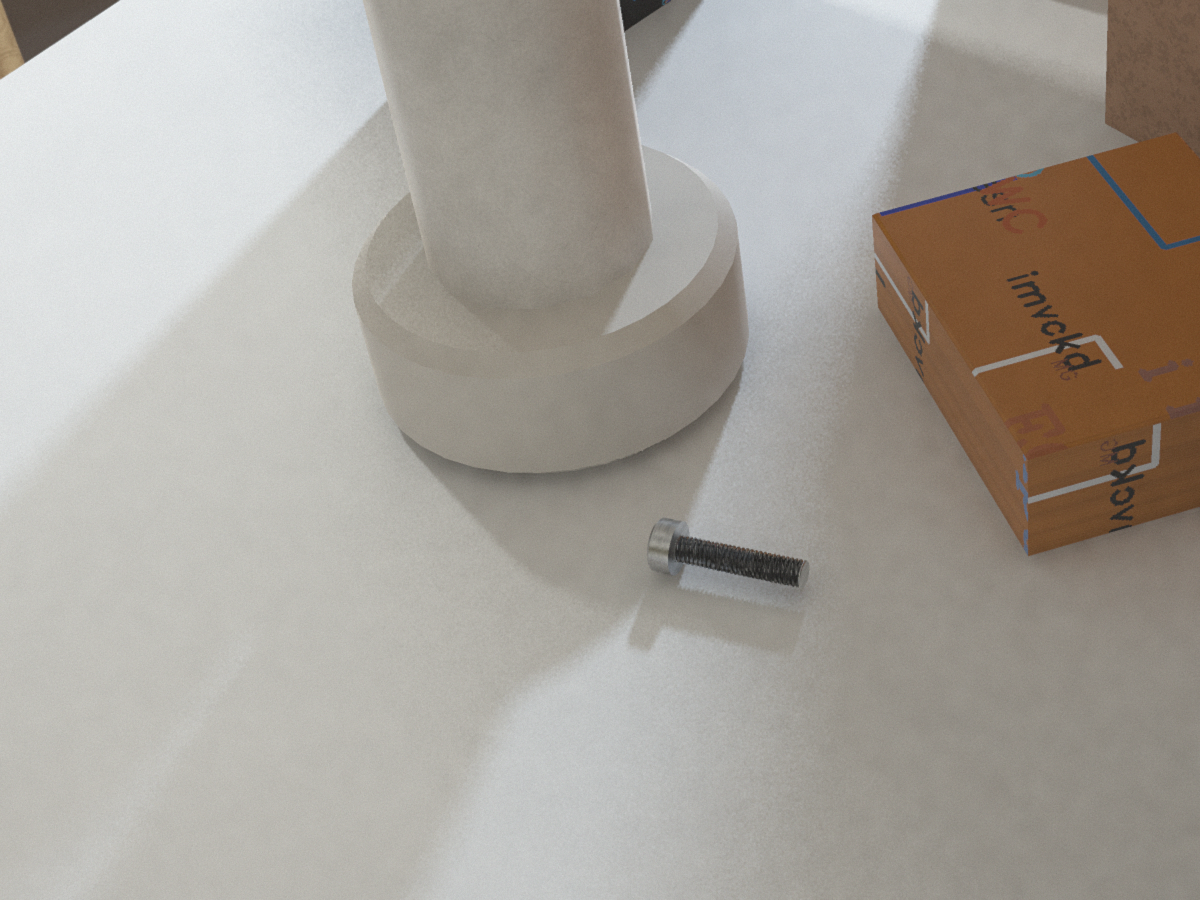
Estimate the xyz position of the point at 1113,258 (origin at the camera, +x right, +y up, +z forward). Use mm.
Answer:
(109, 41, 438)

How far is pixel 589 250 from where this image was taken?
437mm

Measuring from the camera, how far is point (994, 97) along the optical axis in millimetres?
540

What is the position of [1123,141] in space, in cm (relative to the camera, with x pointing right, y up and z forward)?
(13.2, 7.8, 51.7)

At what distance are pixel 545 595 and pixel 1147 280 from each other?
142 mm

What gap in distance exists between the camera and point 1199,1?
47.3 cm

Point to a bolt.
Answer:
[713,555]

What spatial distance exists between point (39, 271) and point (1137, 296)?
0.285 metres

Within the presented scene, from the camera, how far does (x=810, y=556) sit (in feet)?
1.394

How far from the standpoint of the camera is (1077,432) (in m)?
0.400

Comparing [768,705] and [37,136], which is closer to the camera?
[768,705]

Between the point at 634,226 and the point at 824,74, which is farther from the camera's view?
the point at 824,74

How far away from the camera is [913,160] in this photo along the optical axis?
0.524 m

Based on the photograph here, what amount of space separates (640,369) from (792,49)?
0.557 ft

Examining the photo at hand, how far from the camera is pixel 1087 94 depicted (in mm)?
535

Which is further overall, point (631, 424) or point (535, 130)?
point (631, 424)

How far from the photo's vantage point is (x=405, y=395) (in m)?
0.453

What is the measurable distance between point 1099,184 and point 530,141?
0.133m
